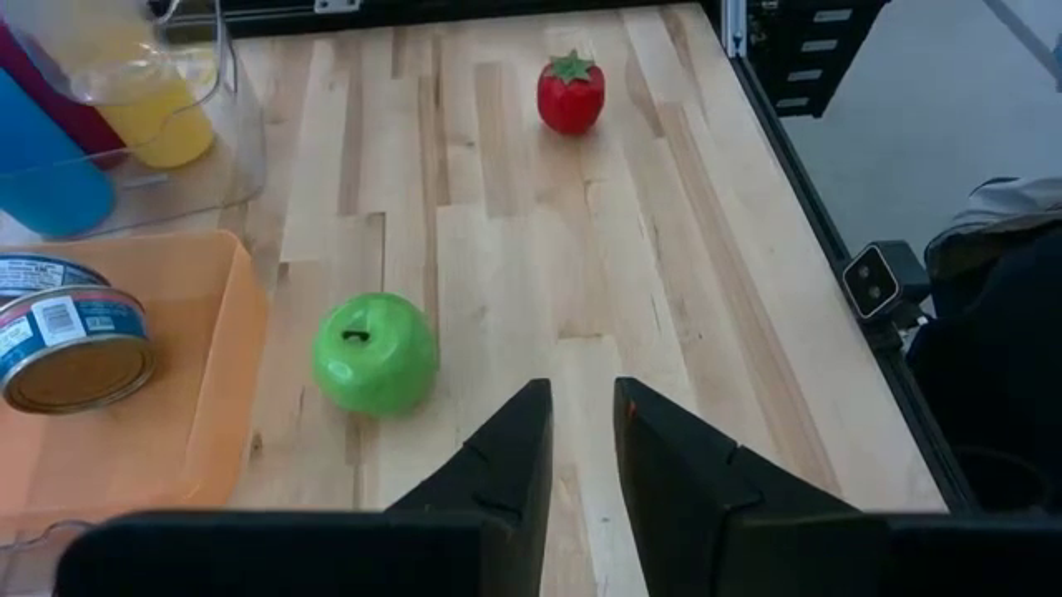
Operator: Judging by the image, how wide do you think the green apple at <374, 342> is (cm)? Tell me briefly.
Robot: The true width of the green apple at <374, 342> is 8 centimetres.
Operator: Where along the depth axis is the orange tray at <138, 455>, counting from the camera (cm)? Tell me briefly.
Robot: The camera sees the orange tray at <138, 455> at a depth of 36 centimetres.
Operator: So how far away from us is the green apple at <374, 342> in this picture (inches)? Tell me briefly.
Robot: Looking through the camera, the green apple at <374, 342> is about 13 inches away.
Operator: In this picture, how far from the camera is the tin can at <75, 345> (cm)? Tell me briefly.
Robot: The estimated depth of the tin can at <75, 345> from the camera is 32 centimetres.
